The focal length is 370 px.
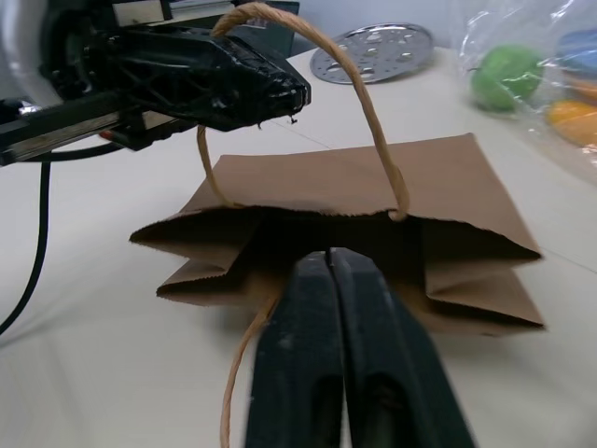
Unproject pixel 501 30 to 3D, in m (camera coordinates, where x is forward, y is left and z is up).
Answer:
(0.458, -0.262, 0.245)

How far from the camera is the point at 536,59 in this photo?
0.40 m

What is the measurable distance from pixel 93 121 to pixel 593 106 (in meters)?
0.43

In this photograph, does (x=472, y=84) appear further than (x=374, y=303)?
Yes

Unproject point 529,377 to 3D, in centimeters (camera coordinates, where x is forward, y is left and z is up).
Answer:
(19.7, -12.8, -8.3)

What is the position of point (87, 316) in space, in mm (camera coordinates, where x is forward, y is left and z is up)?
(279, 158, -71)

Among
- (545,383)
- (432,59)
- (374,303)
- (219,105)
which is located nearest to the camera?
(374,303)

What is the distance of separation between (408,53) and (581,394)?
1.801 ft

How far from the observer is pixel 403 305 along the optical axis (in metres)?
0.07

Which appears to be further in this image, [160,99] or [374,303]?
[160,99]

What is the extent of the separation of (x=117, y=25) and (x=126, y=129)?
0.115 feet

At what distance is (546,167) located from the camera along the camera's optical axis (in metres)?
0.34

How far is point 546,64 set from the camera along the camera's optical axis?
0.40 metres

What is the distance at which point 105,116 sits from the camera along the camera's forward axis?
129 millimetres

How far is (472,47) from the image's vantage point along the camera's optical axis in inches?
18.88

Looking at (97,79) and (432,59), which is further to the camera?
(432,59)

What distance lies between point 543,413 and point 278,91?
0.675 ft

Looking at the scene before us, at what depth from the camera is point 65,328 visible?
27.4cm

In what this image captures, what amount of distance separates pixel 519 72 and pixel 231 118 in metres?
0.42

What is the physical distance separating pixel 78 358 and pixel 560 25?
0.60m

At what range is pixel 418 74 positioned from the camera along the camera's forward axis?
552mm

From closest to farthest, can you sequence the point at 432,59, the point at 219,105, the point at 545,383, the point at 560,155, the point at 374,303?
the point at 374,303
the point at 219,105
the point at 545,383
the point at 560,155
the point at 432,59

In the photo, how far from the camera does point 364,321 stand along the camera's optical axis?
2.51 inches
